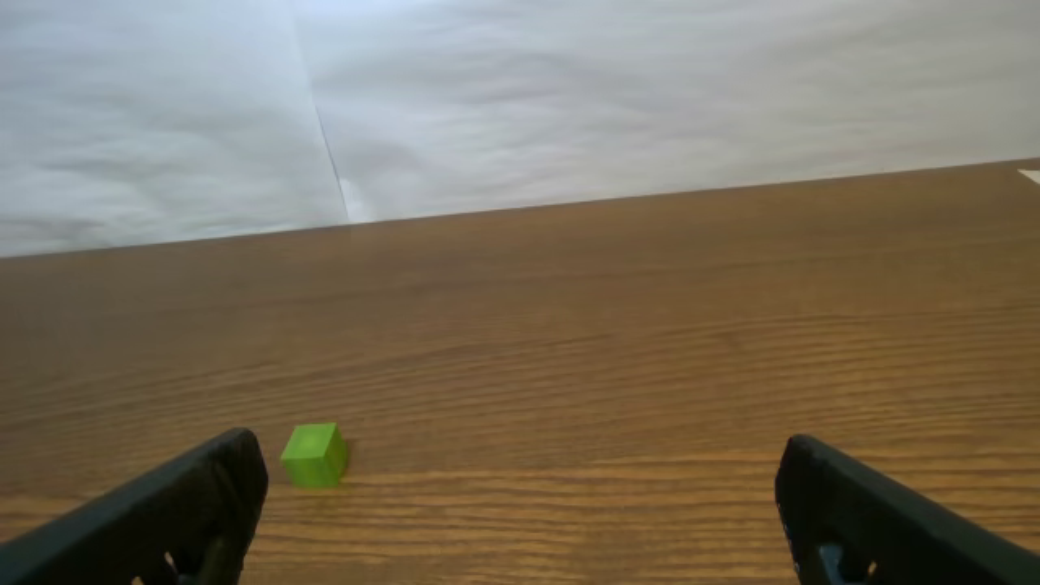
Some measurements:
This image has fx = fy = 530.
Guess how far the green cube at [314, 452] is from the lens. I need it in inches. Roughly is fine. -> about 12 inches
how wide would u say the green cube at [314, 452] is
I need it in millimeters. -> about 39 millimeters
